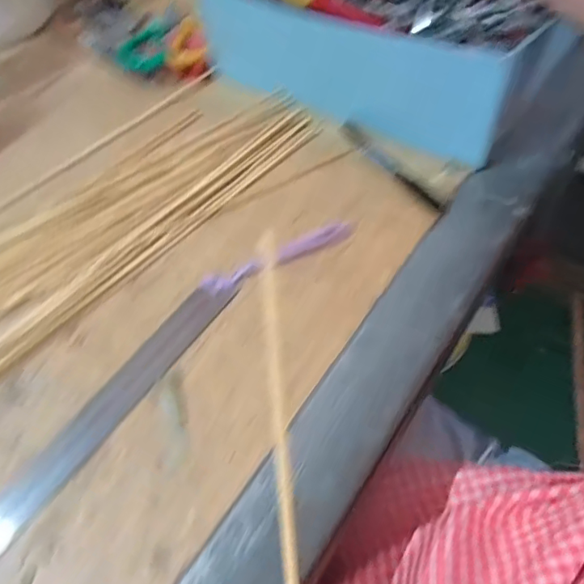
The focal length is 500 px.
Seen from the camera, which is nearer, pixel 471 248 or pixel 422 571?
pixel 422 571

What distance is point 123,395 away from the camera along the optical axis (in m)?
0.338

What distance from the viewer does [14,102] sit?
539 millimetres

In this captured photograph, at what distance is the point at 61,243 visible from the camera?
41.1cm

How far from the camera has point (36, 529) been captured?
0.296 m

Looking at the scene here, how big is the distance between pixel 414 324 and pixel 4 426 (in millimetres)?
285

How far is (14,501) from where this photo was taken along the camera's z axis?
0.307 metres

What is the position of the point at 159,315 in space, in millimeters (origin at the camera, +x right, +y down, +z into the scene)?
(-97, 18, 368)

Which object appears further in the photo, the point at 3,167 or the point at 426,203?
the point at 3,167

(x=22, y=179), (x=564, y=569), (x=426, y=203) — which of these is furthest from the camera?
(x=22, y=179)

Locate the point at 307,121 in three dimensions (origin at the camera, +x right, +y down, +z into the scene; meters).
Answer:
(0.015, -0.159, 0.467)

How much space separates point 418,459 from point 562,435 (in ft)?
2.235

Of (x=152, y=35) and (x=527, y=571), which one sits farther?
(x=152, y=35)

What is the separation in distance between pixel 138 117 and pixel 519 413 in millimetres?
859

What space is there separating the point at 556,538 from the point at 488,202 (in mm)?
243

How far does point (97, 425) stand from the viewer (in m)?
0.328

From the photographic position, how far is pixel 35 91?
1.798 feet

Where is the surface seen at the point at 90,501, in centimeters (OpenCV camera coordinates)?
(-12.1, 12.7, 30.3)

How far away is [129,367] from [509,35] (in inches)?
16.94

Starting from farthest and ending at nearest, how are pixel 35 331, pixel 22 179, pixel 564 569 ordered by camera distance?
pixel 22 179
pixel 35 331
pixel 564 569

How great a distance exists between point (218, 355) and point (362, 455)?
119 mm

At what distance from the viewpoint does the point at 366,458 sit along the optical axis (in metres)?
0.308

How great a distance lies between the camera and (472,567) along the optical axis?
319 mm
